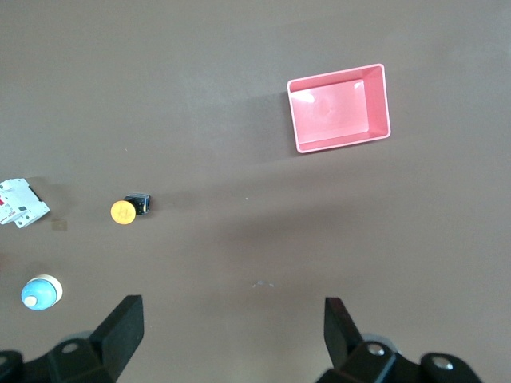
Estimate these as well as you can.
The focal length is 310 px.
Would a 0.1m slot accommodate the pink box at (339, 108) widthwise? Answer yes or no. no
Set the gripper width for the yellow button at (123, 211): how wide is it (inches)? about 1.5in
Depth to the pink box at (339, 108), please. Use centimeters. about 52.5cm
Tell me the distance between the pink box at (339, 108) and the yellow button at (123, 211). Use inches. about 15.5in
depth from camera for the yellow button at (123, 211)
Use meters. about 0.487m
